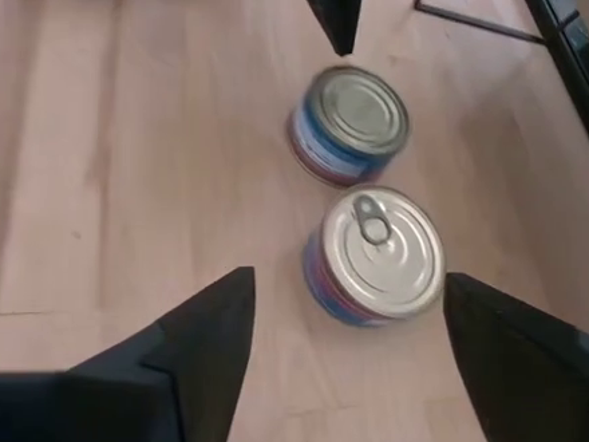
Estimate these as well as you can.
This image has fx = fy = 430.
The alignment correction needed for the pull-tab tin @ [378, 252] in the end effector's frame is 28 mm to the right and 59 mm down.
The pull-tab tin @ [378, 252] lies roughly 154 mm from the fingertips.
